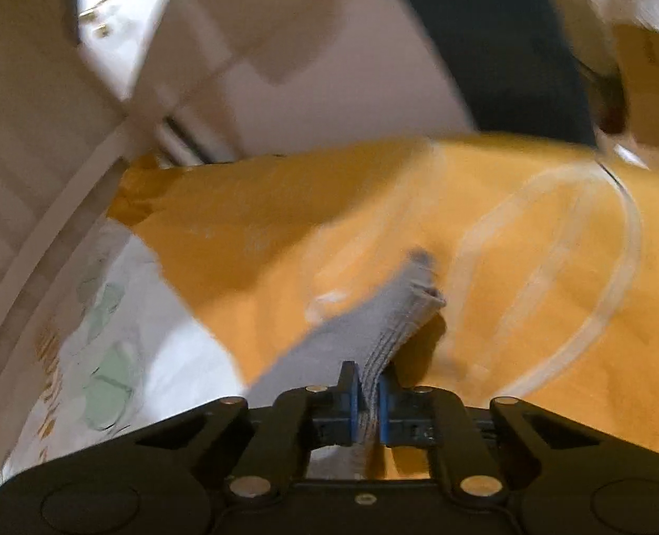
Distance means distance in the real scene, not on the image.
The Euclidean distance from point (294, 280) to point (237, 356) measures 6.6 centimetres.
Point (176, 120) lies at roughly 62.6 centimetres from the camera.
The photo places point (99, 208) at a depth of 91.3 centimetres.
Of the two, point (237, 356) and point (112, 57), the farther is point (112, 57).
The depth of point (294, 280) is 21.9 centimetres.
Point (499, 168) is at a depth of 14.9 centimetres.
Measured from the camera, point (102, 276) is 71.0 centimetres away.
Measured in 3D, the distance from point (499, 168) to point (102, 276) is 78.1 centimetres.
